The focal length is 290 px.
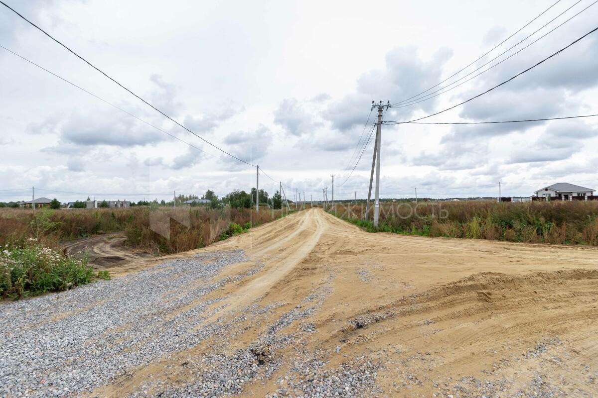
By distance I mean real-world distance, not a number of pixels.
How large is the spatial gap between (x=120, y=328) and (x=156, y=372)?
1436 millimetres

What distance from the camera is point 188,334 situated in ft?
11.7

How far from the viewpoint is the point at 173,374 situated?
2.71m

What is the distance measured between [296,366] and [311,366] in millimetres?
146

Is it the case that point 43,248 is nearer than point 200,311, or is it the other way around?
point 200,311

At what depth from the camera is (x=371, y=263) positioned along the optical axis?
7.34 meters

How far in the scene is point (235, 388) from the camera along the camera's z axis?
250 centimetres

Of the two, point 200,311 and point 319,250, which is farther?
point 319,250

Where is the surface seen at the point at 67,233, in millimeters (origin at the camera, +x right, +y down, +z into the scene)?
(-11940, 1787, 14805)

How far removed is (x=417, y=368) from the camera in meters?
2.77

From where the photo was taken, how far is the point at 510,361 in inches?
113

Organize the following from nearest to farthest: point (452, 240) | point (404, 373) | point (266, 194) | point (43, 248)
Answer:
point (404, 373) → point (43, 248) → point (452, 240) → point (266, 194)

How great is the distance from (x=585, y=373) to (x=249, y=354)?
3.24 meters

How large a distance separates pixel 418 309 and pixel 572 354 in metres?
1.63

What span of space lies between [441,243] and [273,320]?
8.82 m

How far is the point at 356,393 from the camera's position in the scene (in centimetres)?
241

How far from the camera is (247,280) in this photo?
6199mm

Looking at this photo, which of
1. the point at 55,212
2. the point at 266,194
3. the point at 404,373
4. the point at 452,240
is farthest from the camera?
the point at 266,194

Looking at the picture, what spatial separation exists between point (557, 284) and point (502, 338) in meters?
2.93

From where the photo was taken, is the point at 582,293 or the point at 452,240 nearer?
the point at 582,293

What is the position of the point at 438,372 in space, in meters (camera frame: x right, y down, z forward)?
(1.32, 1.64, 2.71)

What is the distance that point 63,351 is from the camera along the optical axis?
3.16 meters

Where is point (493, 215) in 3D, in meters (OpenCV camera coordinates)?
(8.56, 0.73, 12.62)
